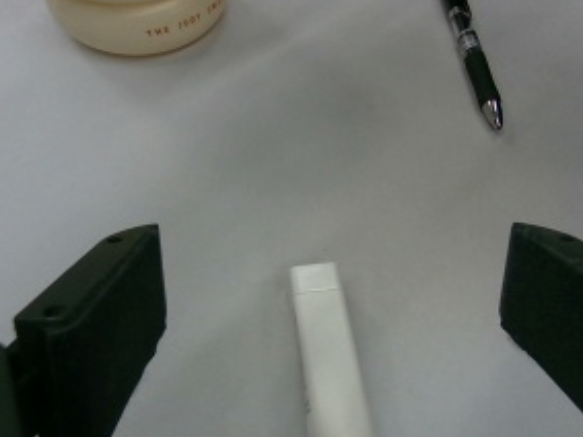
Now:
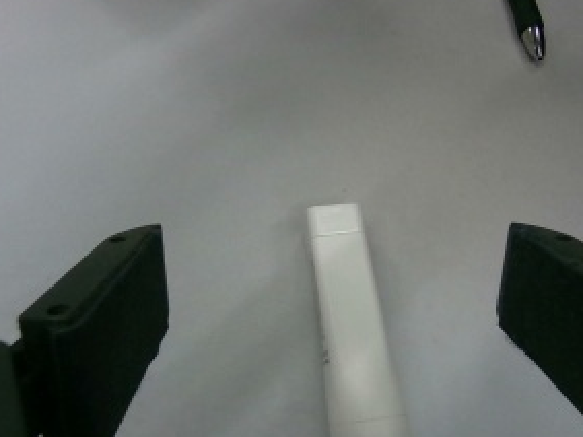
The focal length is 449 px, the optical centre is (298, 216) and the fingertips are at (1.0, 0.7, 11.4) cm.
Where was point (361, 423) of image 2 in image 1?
out of view
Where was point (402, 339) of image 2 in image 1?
[381, 388]
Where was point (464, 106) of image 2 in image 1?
[433, 171]
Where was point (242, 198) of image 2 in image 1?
[230, 259]
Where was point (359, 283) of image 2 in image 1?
[337, 336]
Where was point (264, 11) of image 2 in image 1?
[255, 88]
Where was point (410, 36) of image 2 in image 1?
[384, 109]
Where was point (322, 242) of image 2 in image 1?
[303, 299]
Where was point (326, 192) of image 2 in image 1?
[307, 253]
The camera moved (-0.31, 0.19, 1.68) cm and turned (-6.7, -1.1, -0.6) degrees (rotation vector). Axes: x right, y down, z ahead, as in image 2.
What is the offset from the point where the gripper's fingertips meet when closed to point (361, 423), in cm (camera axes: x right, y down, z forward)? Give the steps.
Same point in image 1: out of view, so can't triangulate
Estimated depth ≈ 12.6 cm
Right of the camera = (x - centre x) * depth / focal length = (361 - 298) * 12.6 / 449 = 1.8 cm
Down from the camera = (y - centre y) * depth / focal length = (423 - 216) * 12.6 / 449 = 5.8 cm
Offset = (right, down, depth) - fingertips = (1.8, 5.8, 12.6) - (1.0, 0.7, 11.4) = (0.8, 5.1, 1.2) cm
Is that point where the fingertips would close? no
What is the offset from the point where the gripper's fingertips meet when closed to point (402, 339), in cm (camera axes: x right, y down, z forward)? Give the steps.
Same point in image 1: (381, 388)
Lens distortion: small
With the camera's turn undone = (381, 388) rotated by (6.7, 1.1, 0.6) degrees = (385, 331)
Shift in x = 385 - 402 = -17 px
Pixels from centre = 385 - 298 = 87 px
Depth = (focal length * move right - pixels from centre * move ahead) / shift = (449 * (-0.31) - 87 * 1.68) / (-17) = (-139.19 - 146.16) / (-17) = -285.35 / (-17) = 16.8 cm
Right of the camera = (x - centre x) * depth / focal length = (402 - 298) * 16.8 / 449 = 3.9 cm
Down from the camera = (y - centre y) * depth / focal length = (339 - 216) * 16.8 / 449 = 4.6 cm
Offset = (right, down, depth) - fingertips = (3.9, 4.6, 16.8) - (1.0, 0.7, 11.4) = (2.9, 3.9, 5.4) cm
Is that point where the fingertips would close? no
